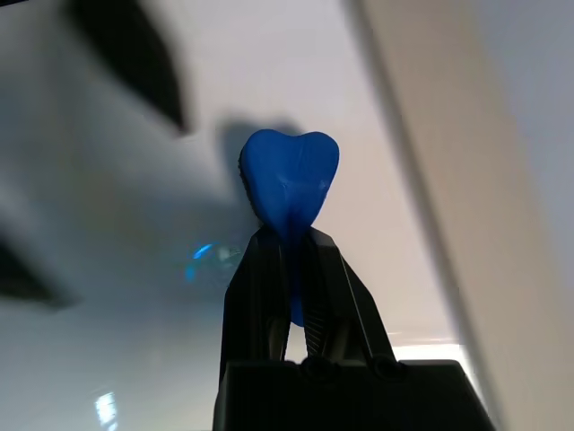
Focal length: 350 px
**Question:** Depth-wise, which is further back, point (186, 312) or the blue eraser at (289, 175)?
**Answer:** My answer is point (186, 312).

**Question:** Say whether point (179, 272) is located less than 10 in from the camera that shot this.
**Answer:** Yes.

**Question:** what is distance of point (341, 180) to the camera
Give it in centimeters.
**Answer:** Approximately 18.8 cm.

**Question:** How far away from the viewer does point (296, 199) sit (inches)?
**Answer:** Roughly 5.3 in from the viewpoint.

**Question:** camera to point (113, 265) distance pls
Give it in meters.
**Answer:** Approximately 0.162 m.

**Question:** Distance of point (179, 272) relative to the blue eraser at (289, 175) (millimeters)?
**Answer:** Somewhere around 74 mm.

